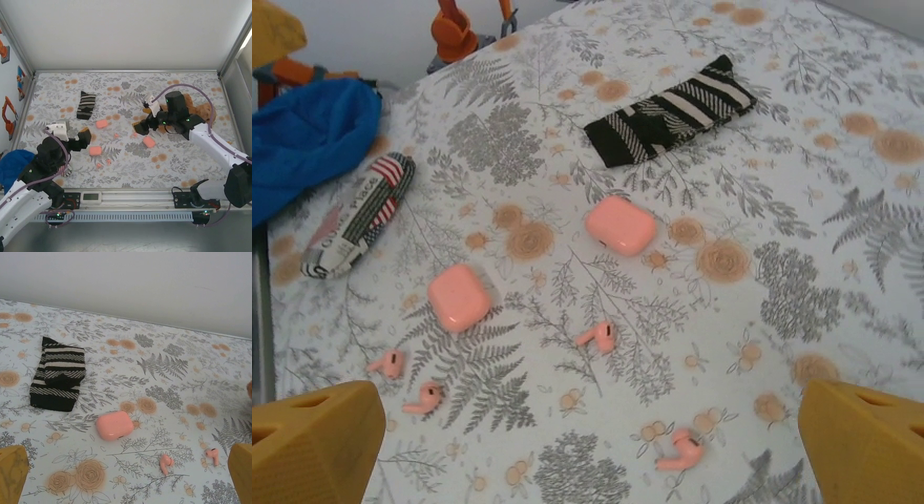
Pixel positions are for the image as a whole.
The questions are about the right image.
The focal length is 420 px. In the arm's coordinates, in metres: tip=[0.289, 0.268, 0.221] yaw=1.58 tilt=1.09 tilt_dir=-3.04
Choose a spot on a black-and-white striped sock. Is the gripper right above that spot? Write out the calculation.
Black-and-white striped sock: at (671, 110)
Where the gripper would land: (651, 491)
Offset right in the image ≈ 0.056 m
Offset up in the image ≈ 0.342 m
Image right, in the arm's axes = (cos(yaw), sin(yaw)) = (cos(1.58), sin(1.58)) = (-0.009, 1.000)
Image up, in the arm's axes = (-sin(yaw), cos(yaw)) = (-1.000, -0.009)
Move = offset right × image right + offset up × image up = 0.056 × (-0.009, 1.000) + 0.342 × (-1.000, -0.009) = (-0.343, 0.053) m
New position = tip + move = (0.289, 0.268) + (-0.343, 0.053) = (-0.054, 0.321) m
Distance to move = √((-0.343)² + 0.053²) = 0.347 m
Lined up (within 0.02 m)? 0.347 ≥ 0.02, so no
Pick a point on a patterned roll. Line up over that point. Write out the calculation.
Patterned roll: at (362, 215)
Where the gripper would land: (651, 491)
Offset right in the image ≈ -0.263 m
Offset up in the image ≈ 0.243 m
Image right, in the arm's axes = (cos(yaw), sin(yaw)) = (cos(1.58), sin(1.58)) = (-0.009, 1.000)
Image up, in the arm's axes = (-sin(yaw), cos(yaw)) = (-1.000, -0.009)
Move = offset right × image right + offset up × image up = -0.263 × (-0.009, 1.000) + 0.243 × (-1.000, -0.009) = (-0.241, -0.265) m
New position = tip + move = (0.289, 0.268) + (-0.241, -0.265) = (0.048, 0.003) m
Distance to move = √((-0.241)² + (-0.265)²) = 0.358 m
Lined up already (within 0.02 m)? 0.358 ≥ 0.02, so no
